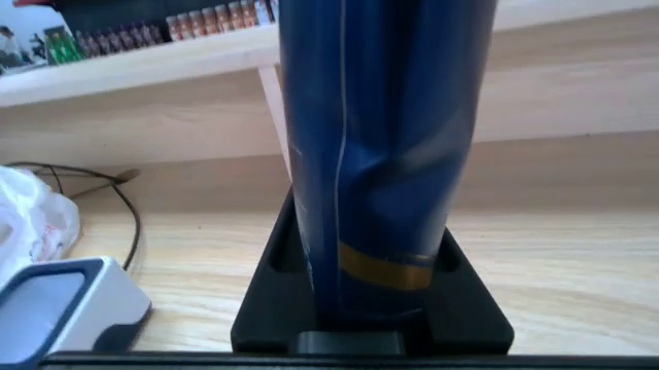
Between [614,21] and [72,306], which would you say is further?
[614,21]

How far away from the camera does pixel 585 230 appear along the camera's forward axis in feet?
0.91

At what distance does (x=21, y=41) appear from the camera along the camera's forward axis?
1980mm

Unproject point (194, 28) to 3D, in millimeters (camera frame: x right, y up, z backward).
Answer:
(-738, 883, -1864)

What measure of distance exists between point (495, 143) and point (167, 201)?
43.6 centimetres

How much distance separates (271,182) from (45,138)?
0.47m

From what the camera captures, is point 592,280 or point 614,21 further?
point 614,21

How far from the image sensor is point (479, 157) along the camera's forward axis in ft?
1.25

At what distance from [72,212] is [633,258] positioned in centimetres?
58.2

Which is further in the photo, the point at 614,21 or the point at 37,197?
the point at 37,197

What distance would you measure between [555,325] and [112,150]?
65.6 centimetres

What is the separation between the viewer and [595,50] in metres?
0.31

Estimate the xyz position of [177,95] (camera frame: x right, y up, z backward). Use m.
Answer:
(-0.213, 0.130, -0.479)

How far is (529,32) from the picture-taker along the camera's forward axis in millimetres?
315

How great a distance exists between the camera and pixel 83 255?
0.40 meters

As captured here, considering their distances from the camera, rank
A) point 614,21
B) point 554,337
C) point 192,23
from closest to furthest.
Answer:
point 554,337
point 614,21
point 192,23

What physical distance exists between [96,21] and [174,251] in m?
2.26

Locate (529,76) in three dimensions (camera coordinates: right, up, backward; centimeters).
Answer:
(20.9, 11.3, -34.1)

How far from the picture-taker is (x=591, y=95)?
0.34 m

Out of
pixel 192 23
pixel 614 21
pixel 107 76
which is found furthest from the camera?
pixel 192 23

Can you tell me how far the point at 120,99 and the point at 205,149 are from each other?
0.475ft

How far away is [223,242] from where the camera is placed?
1.215ft

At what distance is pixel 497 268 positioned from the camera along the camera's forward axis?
0.27m
